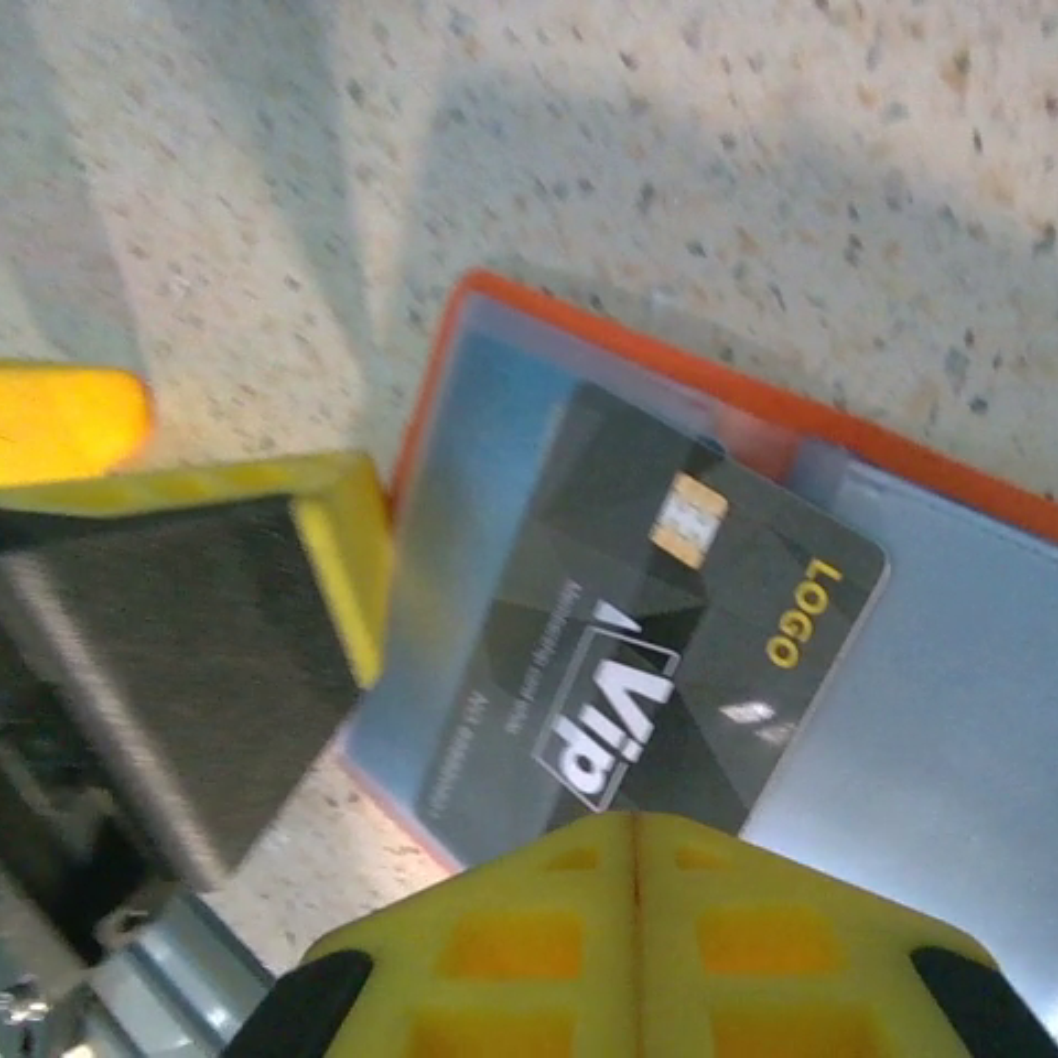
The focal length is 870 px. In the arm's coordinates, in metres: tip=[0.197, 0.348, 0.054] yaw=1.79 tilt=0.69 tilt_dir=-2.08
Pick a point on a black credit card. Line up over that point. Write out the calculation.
Black credit card: pixel (677, 607)
Spot straight below the gripper: (755, 783)
Error right in the picture ≈ -0.012 m
Error up in the picture ≈ 0.024 m
Picture right, in the arm's axes = (cos(yaw), sin(yaw)) = (cos(1.79), sin(1.79)) = (-0.217, 0.976)
Picture up, in the arm's axes = (-sin(yaw), cos(yaw)) = (-0.976, -0.217)
Move = error right × picture right + error up × picture up = -0.012 × (-0.217, 0.976) + 0.024 × (-0.976, -0.217) = (-0.021, -0.017) m
New position = tip + move = (0.197, 0.348) + (-0.021, -0.017) = (0.176, 0.331) m
Length of the move = √((-0.021)² + (-0.017)²) = 0.027 m
Lined up already (within 0.02 m)? 0.027 ≥ 0.02, so no
